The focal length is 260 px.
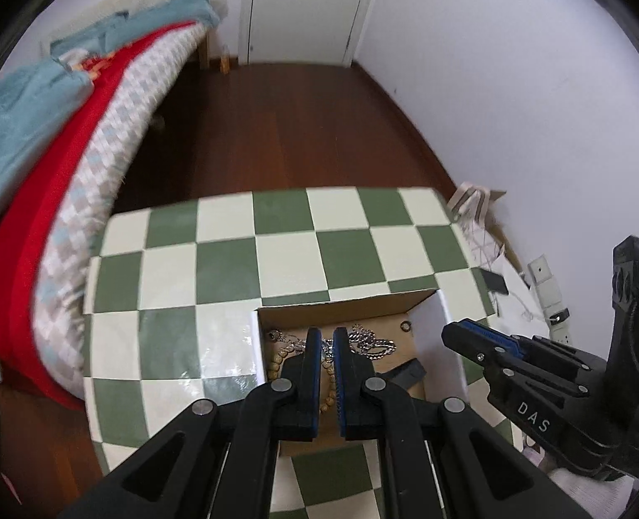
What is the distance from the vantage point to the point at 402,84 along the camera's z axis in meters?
1.231

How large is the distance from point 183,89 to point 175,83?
0.592 feet

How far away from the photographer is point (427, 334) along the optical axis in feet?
0.824

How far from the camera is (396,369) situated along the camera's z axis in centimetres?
22.5

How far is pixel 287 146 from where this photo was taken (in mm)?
1072

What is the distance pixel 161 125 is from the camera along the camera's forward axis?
1020 mm

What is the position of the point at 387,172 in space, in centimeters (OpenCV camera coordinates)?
(31.0, -40.5, 110.4)

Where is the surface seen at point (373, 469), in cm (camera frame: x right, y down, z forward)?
(5.7, 22.5, 20.0)

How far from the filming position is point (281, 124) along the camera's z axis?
3.776 feet

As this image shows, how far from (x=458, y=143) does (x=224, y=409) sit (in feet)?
4.117

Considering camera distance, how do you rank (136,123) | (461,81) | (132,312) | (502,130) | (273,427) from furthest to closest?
(461,81) > (502,130) > (136,123) > (132,312) > (273,427)

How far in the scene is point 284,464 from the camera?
193 mm

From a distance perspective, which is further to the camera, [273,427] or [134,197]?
[134,197]

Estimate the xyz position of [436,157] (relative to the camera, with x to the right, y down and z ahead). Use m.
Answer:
(0.590, -0.521, 1.124)

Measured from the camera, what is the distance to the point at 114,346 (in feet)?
0.692

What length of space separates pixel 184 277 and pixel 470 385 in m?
0.384

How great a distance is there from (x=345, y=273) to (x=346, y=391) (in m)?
0.237

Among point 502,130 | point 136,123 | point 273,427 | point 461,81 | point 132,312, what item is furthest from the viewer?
point 461,81

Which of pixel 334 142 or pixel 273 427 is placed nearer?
pixel 273 427

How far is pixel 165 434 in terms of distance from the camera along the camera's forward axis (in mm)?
44

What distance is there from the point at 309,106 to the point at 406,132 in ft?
1.925

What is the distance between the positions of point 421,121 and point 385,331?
1.321 m

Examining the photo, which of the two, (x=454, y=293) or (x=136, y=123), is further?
(x=136, y=123)
